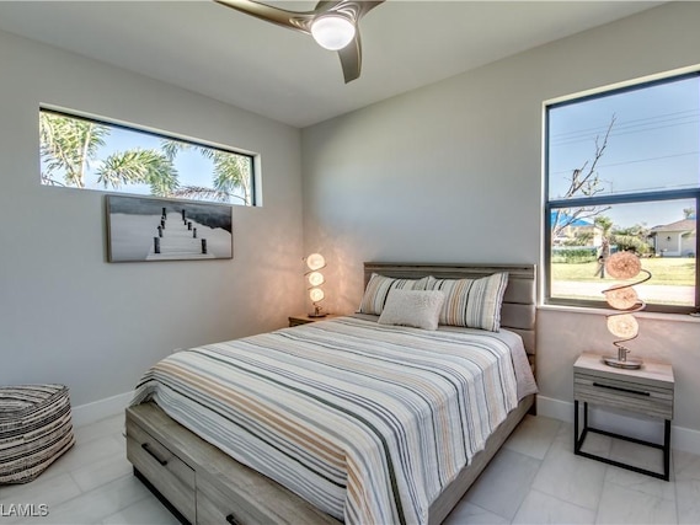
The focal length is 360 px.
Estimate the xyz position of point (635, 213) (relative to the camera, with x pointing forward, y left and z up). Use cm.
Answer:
(242, -196, 34)

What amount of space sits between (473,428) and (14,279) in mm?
3020

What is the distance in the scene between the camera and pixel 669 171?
231 centimetres

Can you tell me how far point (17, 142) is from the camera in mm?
2468

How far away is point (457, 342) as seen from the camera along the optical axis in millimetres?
2237

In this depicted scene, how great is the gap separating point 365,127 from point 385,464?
331cm

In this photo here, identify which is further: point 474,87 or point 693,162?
point 474,87

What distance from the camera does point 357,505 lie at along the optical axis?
1.08 m

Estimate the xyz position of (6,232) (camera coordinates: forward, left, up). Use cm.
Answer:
(242, 228, 20)

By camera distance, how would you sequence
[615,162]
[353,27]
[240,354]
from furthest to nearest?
[615,162] > [240,354] > [353,27]

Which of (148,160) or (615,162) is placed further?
(148,160)

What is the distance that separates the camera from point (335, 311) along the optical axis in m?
4.12

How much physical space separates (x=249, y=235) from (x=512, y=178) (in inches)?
102

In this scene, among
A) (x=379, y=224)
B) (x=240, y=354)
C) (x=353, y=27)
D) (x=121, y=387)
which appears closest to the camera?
(x=353, y=27)

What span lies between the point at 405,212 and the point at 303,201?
1.46 metres

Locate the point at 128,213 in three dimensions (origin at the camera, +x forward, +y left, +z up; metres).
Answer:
(2.93, 1.79, 0.40)

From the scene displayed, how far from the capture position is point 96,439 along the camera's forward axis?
98.5 inches

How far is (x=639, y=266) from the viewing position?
7.14 feet

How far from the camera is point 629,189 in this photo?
2.44 metres

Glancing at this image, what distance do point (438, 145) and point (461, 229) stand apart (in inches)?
31.3

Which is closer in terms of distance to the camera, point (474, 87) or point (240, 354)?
point (240, 354)

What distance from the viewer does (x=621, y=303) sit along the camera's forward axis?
7.23 ft

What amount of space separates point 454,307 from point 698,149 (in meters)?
1.83
